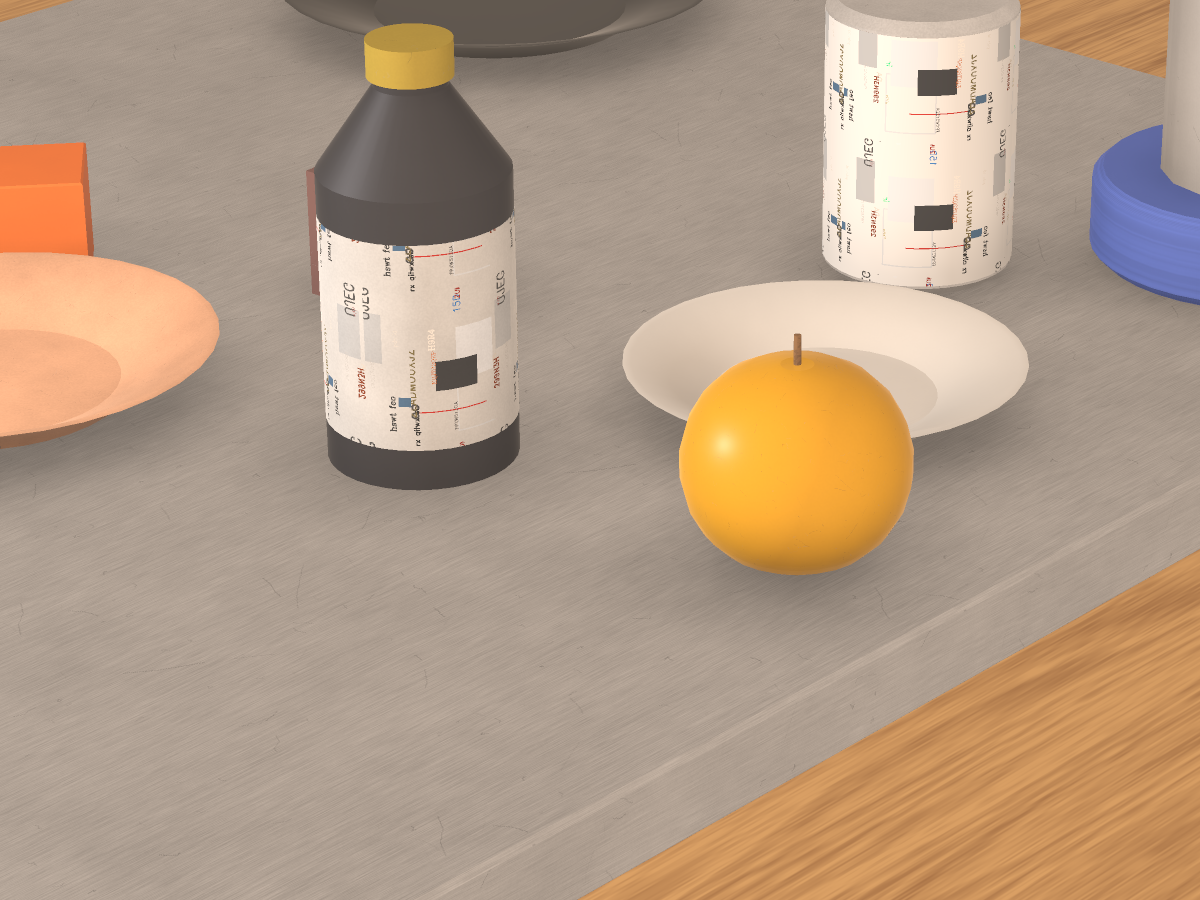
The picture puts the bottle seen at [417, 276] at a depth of one hundred twenty-three centimetres.
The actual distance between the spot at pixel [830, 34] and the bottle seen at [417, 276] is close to twenty-four centimetres.
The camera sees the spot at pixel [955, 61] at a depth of one hundred thirty-seven centimetres.
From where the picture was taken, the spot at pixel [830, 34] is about one hundred thirty-nine centimetres away.
